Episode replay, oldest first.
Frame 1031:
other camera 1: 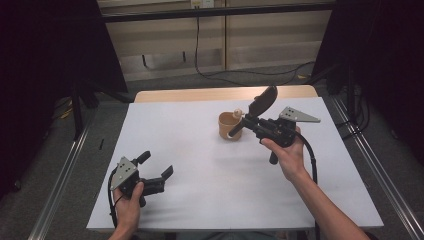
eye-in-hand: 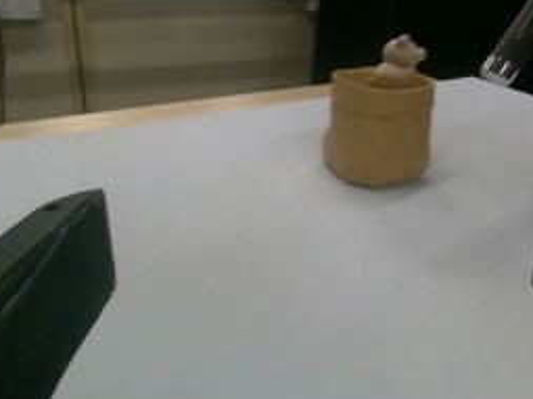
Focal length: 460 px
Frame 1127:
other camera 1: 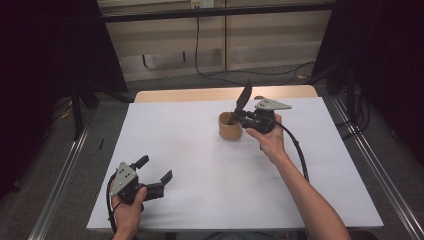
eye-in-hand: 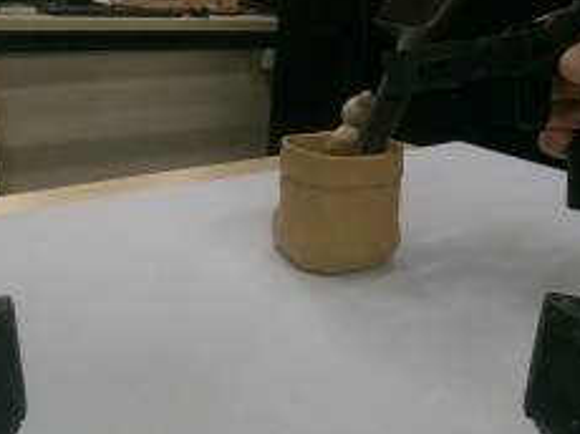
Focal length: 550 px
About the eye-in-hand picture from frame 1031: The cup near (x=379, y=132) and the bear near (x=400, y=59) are 6.8 cm apart.
